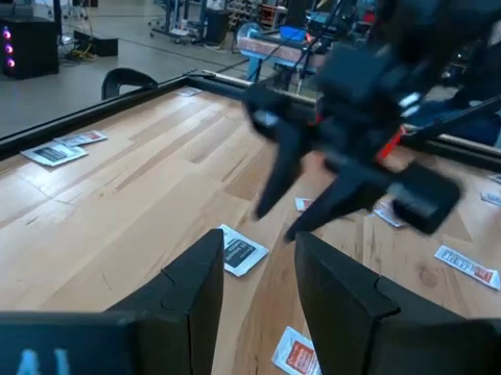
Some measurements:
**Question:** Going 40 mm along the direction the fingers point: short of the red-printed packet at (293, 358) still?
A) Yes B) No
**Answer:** A

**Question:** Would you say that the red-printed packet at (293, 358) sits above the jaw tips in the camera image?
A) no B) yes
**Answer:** A

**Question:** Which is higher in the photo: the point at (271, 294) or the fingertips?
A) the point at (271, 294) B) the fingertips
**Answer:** B

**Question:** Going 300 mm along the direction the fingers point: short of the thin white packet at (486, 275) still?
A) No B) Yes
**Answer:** A

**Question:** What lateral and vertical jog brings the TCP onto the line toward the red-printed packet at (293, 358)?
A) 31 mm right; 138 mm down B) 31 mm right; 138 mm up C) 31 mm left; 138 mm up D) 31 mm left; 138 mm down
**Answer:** A

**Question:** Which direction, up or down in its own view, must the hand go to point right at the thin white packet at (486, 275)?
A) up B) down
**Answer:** B

